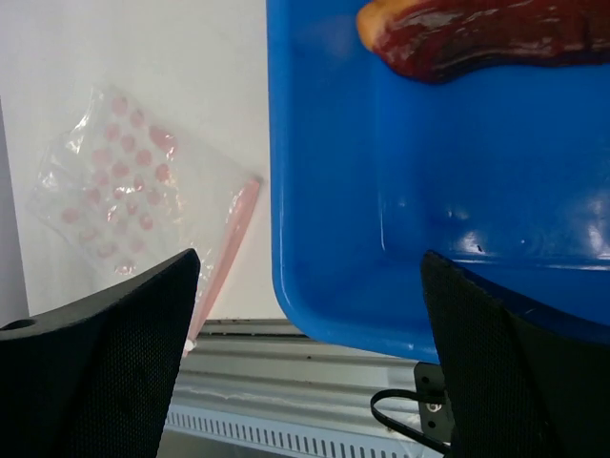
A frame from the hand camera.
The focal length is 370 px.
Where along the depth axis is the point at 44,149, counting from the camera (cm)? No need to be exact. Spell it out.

sixty-eight centimetres

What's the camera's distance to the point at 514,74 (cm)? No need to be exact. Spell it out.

twenty-eight centimetres

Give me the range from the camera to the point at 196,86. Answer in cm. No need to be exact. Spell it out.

forty-seven centimetres

